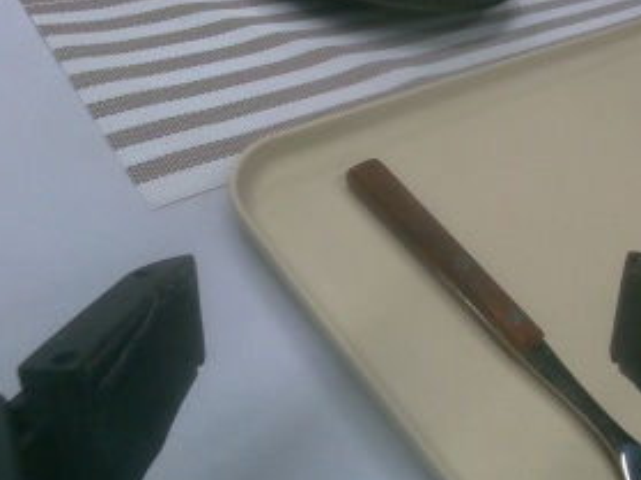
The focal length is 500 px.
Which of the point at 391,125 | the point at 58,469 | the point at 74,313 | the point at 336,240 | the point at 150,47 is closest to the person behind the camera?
the point at 58,469

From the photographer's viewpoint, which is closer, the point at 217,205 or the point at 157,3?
the point at 217,205

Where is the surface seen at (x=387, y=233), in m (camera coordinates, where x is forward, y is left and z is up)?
(0.199, -0.027, 0.003)

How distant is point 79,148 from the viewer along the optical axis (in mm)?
213

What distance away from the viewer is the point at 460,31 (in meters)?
0.323

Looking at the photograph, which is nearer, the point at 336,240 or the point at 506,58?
the point at 336,240

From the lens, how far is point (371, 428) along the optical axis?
15.0cm

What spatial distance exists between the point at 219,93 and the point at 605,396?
211 millimetres

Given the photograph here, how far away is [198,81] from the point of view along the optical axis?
0.252m

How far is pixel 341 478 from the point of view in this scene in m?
0.140

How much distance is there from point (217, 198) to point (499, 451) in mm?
138

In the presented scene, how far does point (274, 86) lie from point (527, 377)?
7.18 inches

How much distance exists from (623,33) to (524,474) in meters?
0.328

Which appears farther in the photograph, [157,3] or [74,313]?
[157,3]

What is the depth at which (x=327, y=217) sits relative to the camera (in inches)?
7.90

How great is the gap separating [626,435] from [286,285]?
0.123 m

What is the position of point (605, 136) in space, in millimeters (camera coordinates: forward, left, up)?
(264, -157, 57)

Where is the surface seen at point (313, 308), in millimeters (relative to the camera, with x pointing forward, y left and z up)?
(165, 2, -23)

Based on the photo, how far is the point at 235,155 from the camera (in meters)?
0.221

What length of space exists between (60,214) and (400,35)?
0.222 meters

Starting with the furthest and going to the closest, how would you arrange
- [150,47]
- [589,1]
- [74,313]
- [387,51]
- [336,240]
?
[589,1]
[387,51]
[150,47]
[336,240]
[74,313]

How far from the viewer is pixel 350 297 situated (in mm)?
177

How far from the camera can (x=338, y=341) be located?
0.158 m
